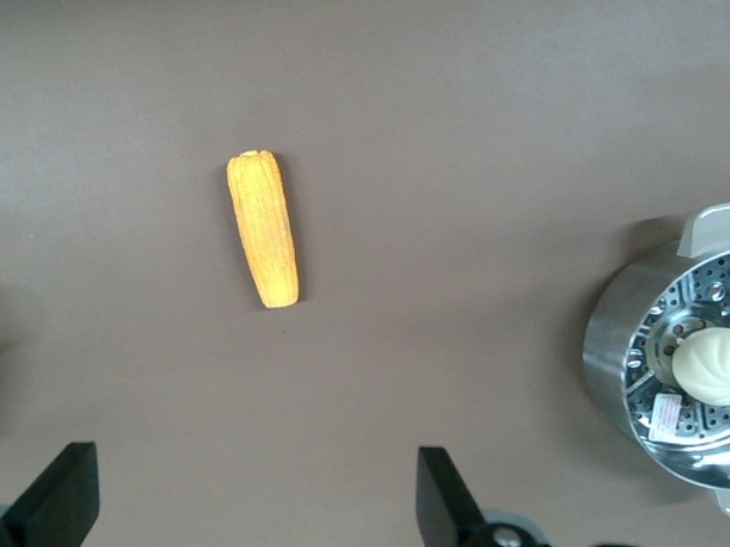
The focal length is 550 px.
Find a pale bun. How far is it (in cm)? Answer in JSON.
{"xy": [706, 365], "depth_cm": 53.6}
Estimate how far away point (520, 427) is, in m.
0.593
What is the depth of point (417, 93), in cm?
53.7
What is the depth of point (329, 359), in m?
0.584
